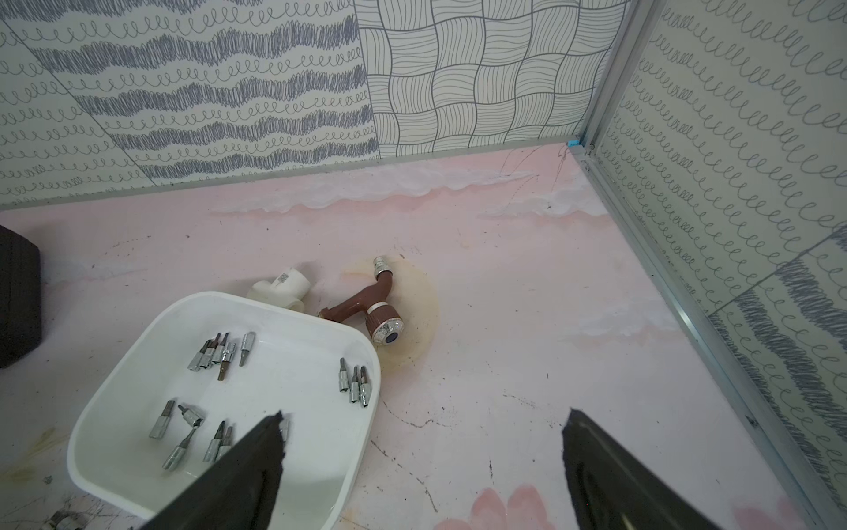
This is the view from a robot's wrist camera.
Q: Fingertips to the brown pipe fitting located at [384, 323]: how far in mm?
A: 225 mm.
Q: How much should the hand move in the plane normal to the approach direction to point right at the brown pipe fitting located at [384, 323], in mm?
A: Left by 40 mm / down by 111 mm.
